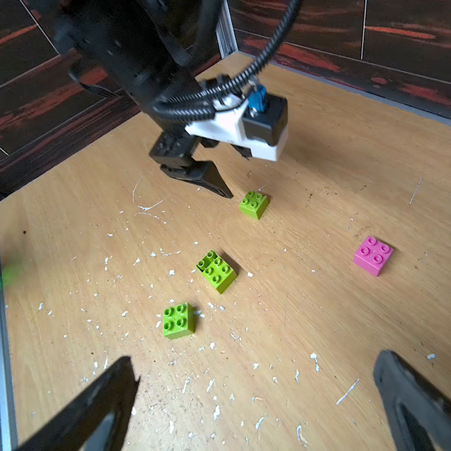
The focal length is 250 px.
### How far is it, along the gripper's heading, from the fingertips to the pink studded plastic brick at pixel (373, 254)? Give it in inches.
Roughly 7.4 in.

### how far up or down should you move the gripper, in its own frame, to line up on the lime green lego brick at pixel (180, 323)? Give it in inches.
It's 5.7 in down in the gripper's frame.

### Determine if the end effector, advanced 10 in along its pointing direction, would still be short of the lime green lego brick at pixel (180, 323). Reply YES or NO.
NO

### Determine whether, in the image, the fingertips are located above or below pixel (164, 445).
The fingertips appear above pixel (164, 445) in the image.

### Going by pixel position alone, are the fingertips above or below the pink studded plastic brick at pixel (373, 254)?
The fingertips appear below the pink studded plastic brick at pixel (373, 254) in the image.

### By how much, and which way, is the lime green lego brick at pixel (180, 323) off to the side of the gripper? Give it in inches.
Should be 3.3 in left.

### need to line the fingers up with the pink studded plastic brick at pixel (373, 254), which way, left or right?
Going by the photo, right.

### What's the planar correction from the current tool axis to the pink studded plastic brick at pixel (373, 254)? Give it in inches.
Shift 5.6 in right and 2.9 in down.

